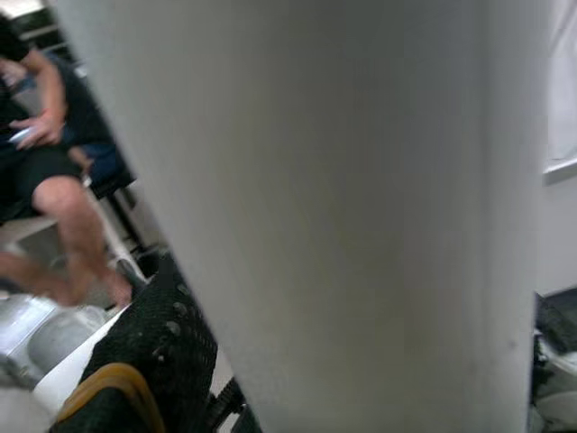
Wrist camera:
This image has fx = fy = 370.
Judging by eye, the leg at pixel <343, 198> is 0.044 meters from the camera.
Judging by eye, point <435, 198> is 0.045 meters from the camera.
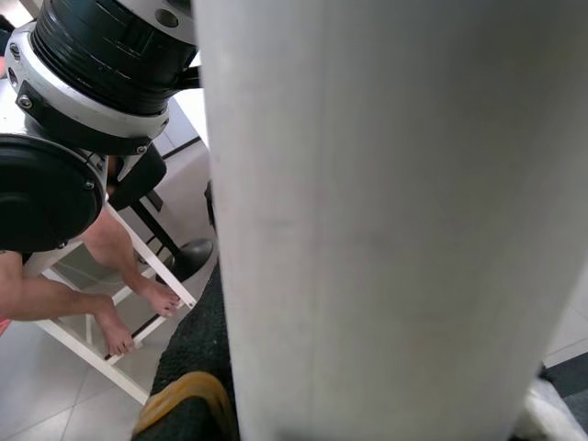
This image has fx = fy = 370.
Judging by eye, point <354, 413> is 0.063 meters from the camera.
Judging by eye, point <173, 396> is 0.064 meters from the camera.
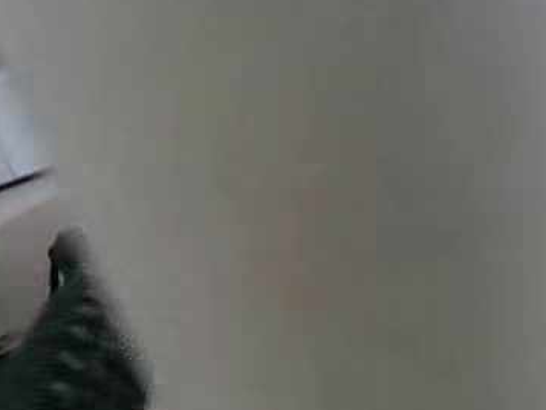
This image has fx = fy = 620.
Judging by eye, the leg at pixel <326, 237> is 0.043 meters from the camera.
Judging by eye, point <205, 123> is 0.042 meters from the camera.
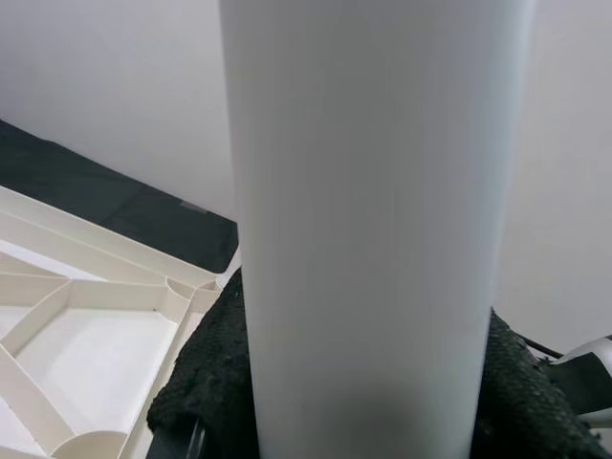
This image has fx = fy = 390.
Judging by eye, the loose leg at pixel <372, 219> is 0.058 meters from the camera.
Judging by eye, point <114, 165> is 0.810 meters from the camera.
